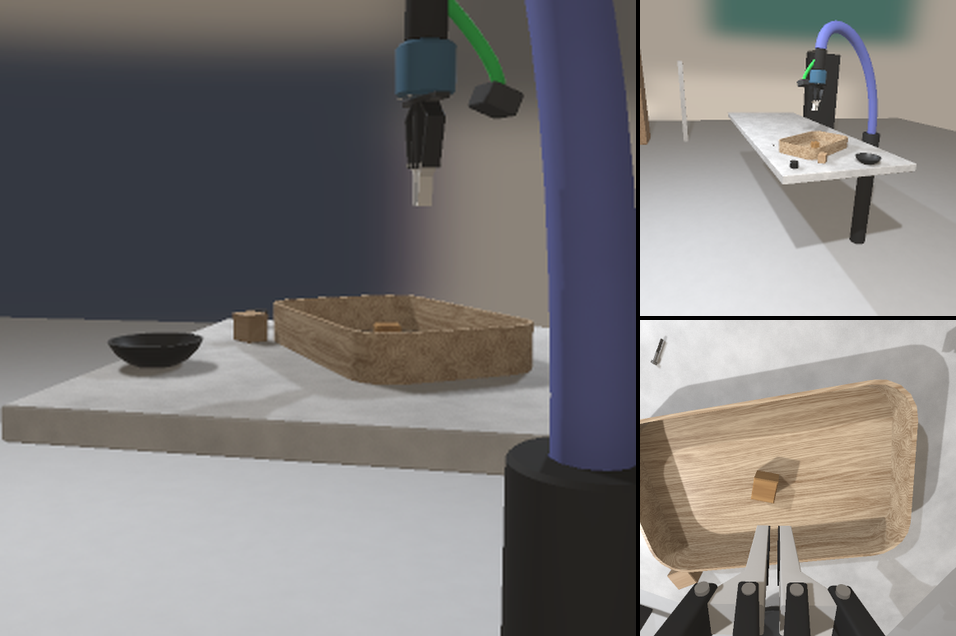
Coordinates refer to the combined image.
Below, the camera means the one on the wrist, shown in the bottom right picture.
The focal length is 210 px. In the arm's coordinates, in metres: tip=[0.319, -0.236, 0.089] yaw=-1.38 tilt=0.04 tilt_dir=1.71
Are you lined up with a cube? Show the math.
Cube: at (765, 486)
Spot straight below the gripper: (781, 457)
Error right in the image ≈ -0.016 m
Error up in the image ≈ -0.025 m
Image right, in the arm's axes = (cos(yaw), sin(yaw)) = (cos(-1.38), sin(-1.38)) = (0.190, -0.982)
Image up, in the arm's axes = (-sin(yaw), cos(yaw)) = (0.982, 0.190)
Move = error right × image right + error up × image up = -0.016 × (0.190, -0.982) + (-0.025) × (0.982, 0.190) = (-0.028, 0.011) m
Goal = tip + move = (0.319, -0.236) + (-0.028, 0.011) = (0.291, -0.225) m
Distance to move = √((-0.028)² + 0.011²) = 0.030 m
Lined up (within 0.02 m)? 0.030 ≥ 0.02, so no
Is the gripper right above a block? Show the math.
Block: at (684, 579)
Spot straight below the gripper: (781, 457)
Error right in the image ≈ -0.125 m
Error up in the image ≈ -0.165 m
Image right, in the arm's axes = (cos(yaw), sin(yaw)) = (cos(-1.38), sin(-1.38)) = (0.190, -0.982)
Image up, in the arm's axes = (-sin(yaw), cos(yaw)) = (0.982, 0.190)
Move = error right × image right + error up × image up = -0.125 × (0.190, -0.982) + (-0.165) × (0.982, 0.190) = (-0.186, 0.091) m
Goal = tip + move = (0.319, -0.236) + (-0.186, 0.091) = (0.133, -0.145) m
Distance to move = √((-0.186)² + 0.091²) = 0.207 m
Lined up (within 0.02 m)? 0.207 ≥ 0.02, so no
